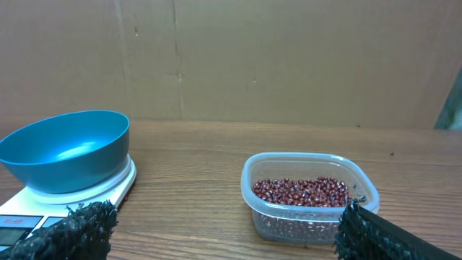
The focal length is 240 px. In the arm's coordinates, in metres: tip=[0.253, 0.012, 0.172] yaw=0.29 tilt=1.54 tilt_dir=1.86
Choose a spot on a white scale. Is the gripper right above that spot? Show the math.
White scale: at (34, 209)
Spot straight below the gripper: below the picture
Offset right in the picture ≈ -0.262 m
Offset up in the picture ≈ 0.163 m
Picture right, in the arm's axes = (cos(yaw), sin(yaw)) = (cos(0.29), sin(0.29)) = (0.958, 0.286)
Picture up, in the arm's axes = (-sin(yaw), cos(yaw)) = (-0.286, 0.958)
Move = offset right * picture right + offset up * picture up = -0.262 * (0.958, 0.286) + 0.163 * (-0.286, 0.958) = (-0.298, 0.081) m
Goal = tip + move = (0.253, 0.012) + (-0.298, 0.081) = (-0.045, 0.093) m
Length of the move = sqrt((-0.298)^2 + 0.081^2) = 0.309 m
Lined up (within 0.02 m)? 0.309 >= 0.02, so no
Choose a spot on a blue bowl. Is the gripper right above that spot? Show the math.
Blue bowl: at (66, 151)
Spot straight below the gripper: below the picture
Offset right in the picture ≈ -0.281 m
Offset up in the picture ≈ 0.273 m
Picture right, in the arm's axes = (cos(yaw), sin(yaw)) = (cos(0.29), sin(0.29)) = (0.958, 0.286)
Picture up, in the arm's axes = (-sin(yaw), cos(yaw)) = (-0.286, 0.958)
Move = offset right * picture right + offset up * picture up = -0.281 * (0.958, 0.286) + 0.273 * (-0.286, 0.958) = (-0.347, 0.181) m
Goal = tip + move = (0.253, 0.012) + (-0.347, 0.181) = (-0.094, 0.193) m
Length of the move = sqrt((-0.347)^2 + 0.181^2) = 0.391 m
Lined up (within 0.02 m)? 0.391 >= 0.02, so no
